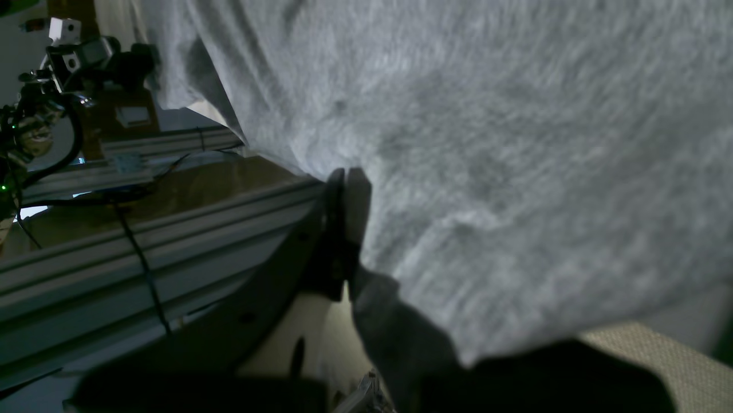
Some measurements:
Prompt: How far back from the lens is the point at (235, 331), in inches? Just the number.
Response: 2.2

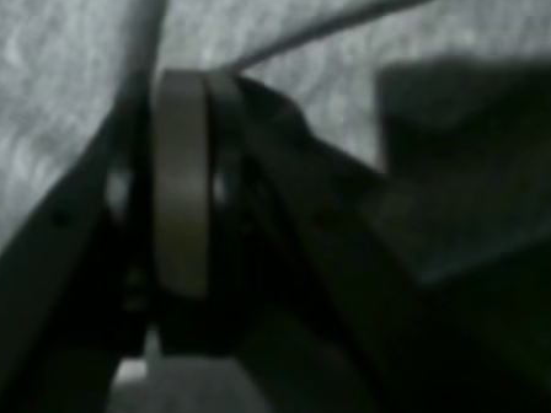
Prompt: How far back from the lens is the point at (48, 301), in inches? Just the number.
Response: 2.7

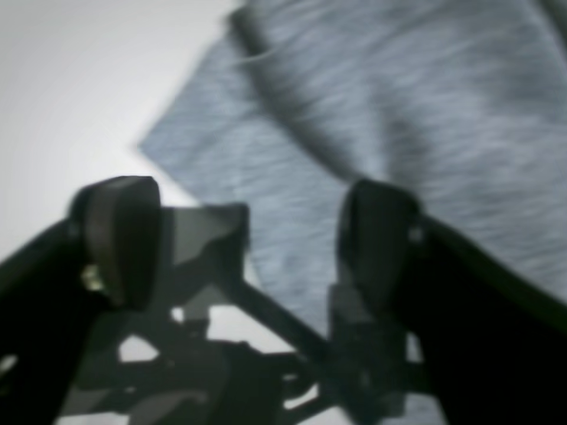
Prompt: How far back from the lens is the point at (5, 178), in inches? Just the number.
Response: 3.6

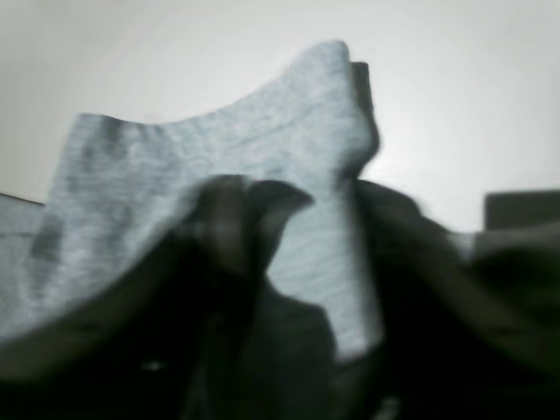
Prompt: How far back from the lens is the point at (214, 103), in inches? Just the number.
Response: 5.6

